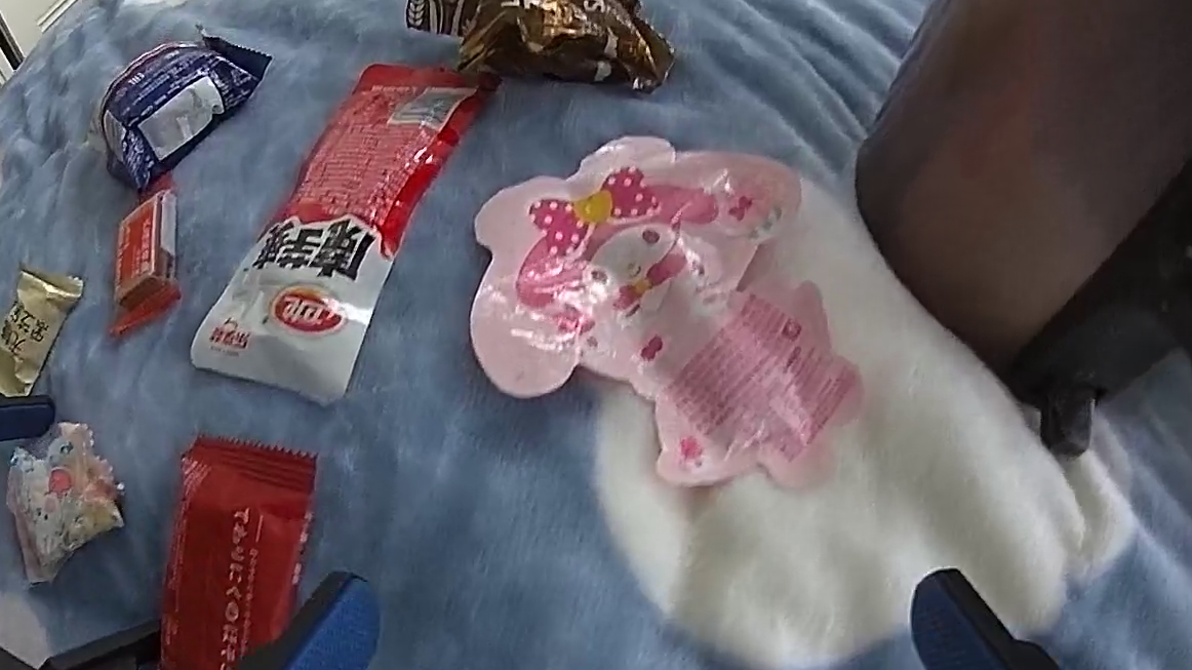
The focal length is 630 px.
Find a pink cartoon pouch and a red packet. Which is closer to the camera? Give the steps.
Pink cartoon pouch: at (616, 266), depth ≈ 18.1 cm
Red packet: at (245, 498), depth ≈ 14.4 cm
Comparison: 14.4 < 18.1
Closer to the camera: red packet
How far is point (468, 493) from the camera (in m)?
0.152
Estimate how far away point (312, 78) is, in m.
0.217
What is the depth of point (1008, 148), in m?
0.135
